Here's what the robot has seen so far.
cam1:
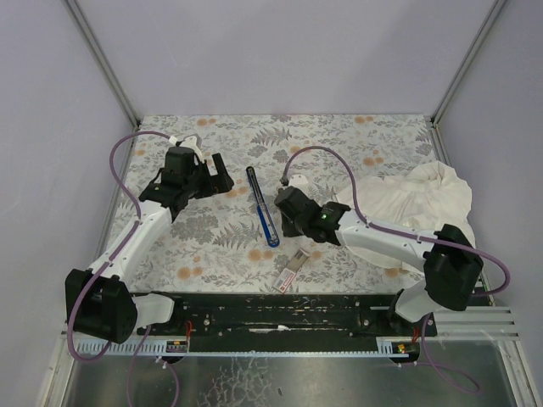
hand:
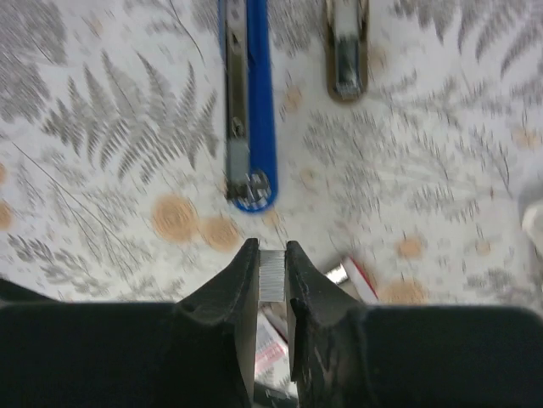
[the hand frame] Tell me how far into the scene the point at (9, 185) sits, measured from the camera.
294 mm
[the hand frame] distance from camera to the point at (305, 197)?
246 mm
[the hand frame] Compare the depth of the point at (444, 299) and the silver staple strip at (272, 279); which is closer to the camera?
the silver staple strip at (272, 279)
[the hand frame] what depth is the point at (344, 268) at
245 mm
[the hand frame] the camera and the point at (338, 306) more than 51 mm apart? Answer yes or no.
yes
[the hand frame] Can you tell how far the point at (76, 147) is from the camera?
274 mm
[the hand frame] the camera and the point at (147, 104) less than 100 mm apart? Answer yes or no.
no
